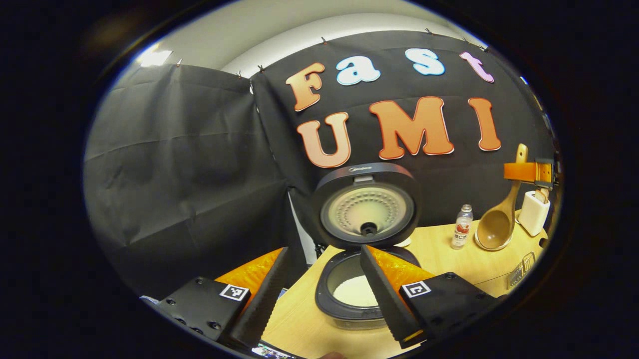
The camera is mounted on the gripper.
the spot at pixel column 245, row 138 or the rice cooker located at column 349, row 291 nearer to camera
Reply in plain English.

Between the spot at pixel column 245, row 138 and the rice cooker located at column 349, row 291, the lens is nearest to the rice cooker located at column 349, row 291.

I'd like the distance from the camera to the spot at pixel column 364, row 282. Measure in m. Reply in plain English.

The distance between the lens and the spot at pixel column 364, row 282 is 0.359 m.

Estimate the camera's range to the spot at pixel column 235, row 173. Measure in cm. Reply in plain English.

The spot at pixel column 235, row 173 sits 76.3 cm from the camera.

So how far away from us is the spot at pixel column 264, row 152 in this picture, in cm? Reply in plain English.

The spot at pixel column 264, row 152 appears at a camera distance of 100.5 cm.

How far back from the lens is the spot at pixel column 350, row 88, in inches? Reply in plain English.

The distance from the camera to the spot at pixel column 350, row 88 is 27.7 in.

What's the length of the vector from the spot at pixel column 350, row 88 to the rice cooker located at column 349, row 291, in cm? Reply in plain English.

The spot at pixel column 350, row 88 and the rice cooker located at column 349, row 291 are 97.9 cm apart.

